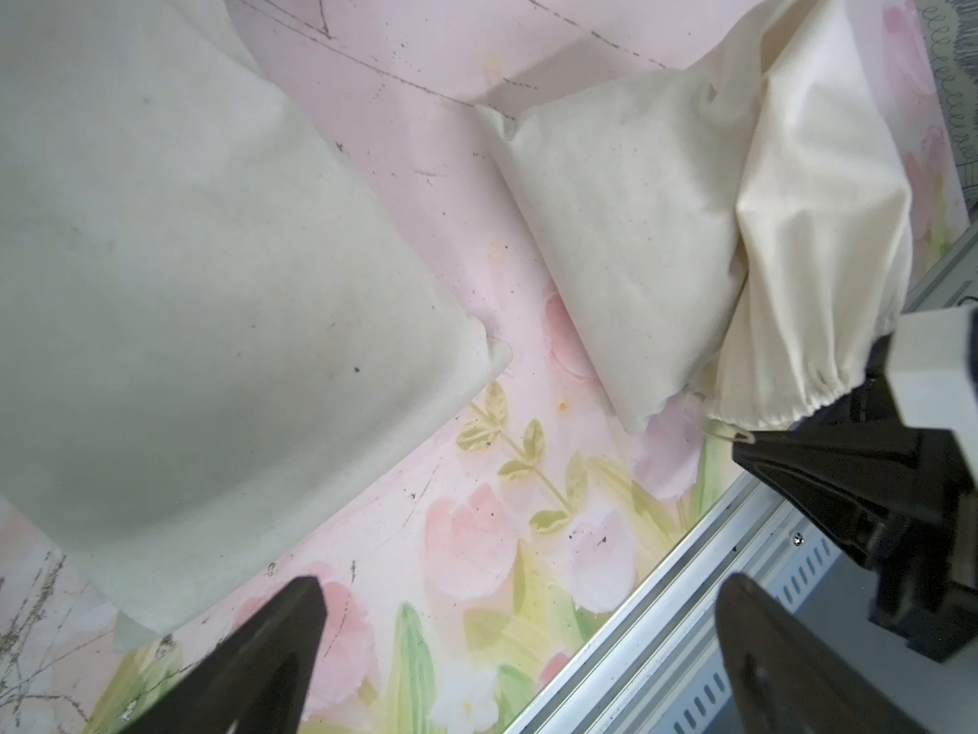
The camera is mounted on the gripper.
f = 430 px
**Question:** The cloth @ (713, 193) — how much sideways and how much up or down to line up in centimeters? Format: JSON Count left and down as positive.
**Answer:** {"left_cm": -8.4, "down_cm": -6.2}

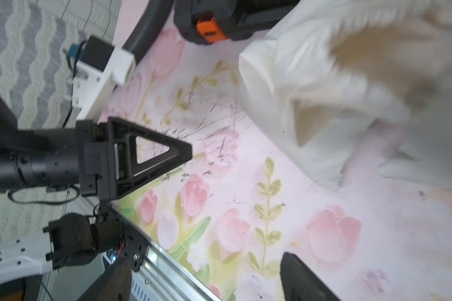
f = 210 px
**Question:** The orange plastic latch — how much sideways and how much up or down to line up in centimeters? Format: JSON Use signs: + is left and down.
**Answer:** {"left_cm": -0.3, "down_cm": -10.3}

